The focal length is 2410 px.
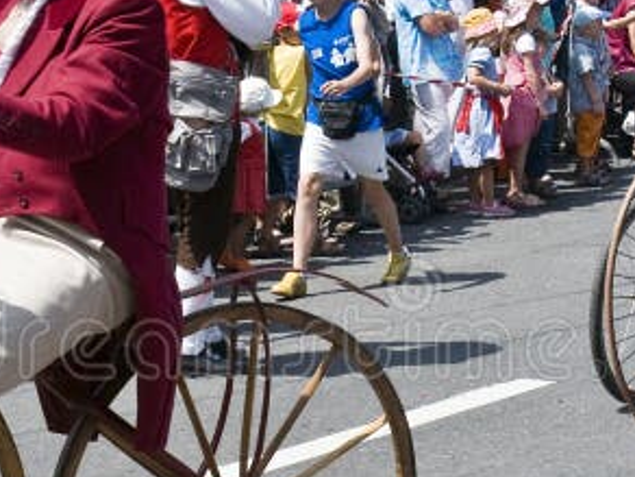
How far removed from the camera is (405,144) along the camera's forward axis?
14.0 metres

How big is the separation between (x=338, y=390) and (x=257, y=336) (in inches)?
140

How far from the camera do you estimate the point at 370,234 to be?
1375 centimetres

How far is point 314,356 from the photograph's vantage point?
5.97 meters

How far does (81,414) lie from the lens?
16.7 ft

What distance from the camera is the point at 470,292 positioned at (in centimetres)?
1166

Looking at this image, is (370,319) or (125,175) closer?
(125,175)

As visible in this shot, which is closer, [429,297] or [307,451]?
[307,451]

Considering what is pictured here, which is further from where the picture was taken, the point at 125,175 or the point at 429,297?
the point at 429,297

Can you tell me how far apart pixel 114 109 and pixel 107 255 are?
13.9 inches

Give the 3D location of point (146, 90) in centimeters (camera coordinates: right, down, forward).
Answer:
(-34, -30, 483)

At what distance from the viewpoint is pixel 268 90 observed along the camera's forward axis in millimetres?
10869

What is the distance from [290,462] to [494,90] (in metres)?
6.41

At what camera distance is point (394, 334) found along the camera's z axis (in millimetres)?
10647

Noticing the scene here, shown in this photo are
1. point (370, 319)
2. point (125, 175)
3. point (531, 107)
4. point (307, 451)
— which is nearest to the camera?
point (125, 175)

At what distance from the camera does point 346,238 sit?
1353 cm

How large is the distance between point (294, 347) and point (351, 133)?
18.7 ft

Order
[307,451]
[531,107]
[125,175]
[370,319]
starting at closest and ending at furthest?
[125,175], [307,451], [370,319], [531,107]

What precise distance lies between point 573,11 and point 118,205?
36.1 ft

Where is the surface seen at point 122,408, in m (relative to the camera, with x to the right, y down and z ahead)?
(-0.74, 0.65, 9.18)

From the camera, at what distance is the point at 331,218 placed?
13491mm

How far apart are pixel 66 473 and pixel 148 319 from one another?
0.37 m

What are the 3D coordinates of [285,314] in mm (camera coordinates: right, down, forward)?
(-71, 170, 5384)
